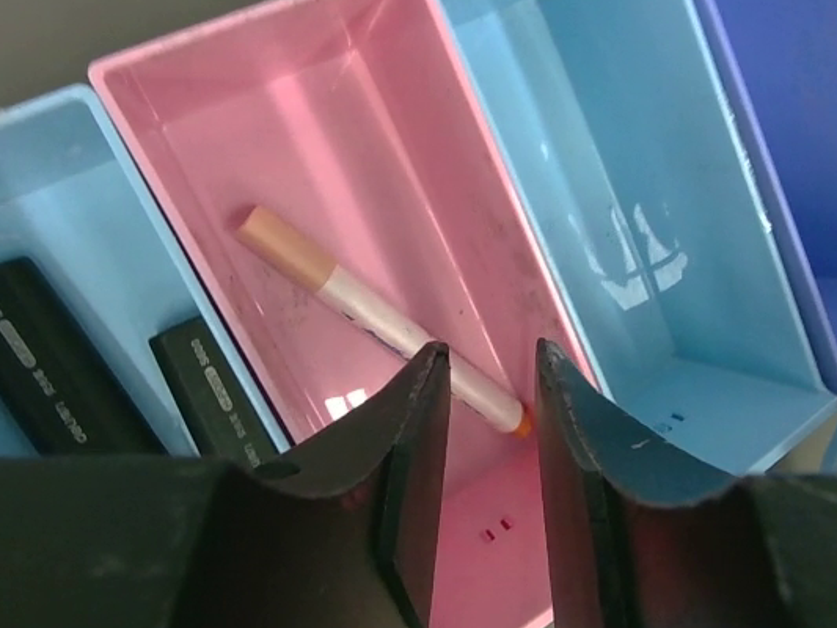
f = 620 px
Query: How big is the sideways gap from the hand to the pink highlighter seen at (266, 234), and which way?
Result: left: 69 millimeters
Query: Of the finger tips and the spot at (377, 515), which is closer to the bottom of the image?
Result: the spot at (377, 515)
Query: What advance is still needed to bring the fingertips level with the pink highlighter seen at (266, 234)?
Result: around 48 millimeters
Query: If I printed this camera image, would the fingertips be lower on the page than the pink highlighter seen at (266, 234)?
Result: yes
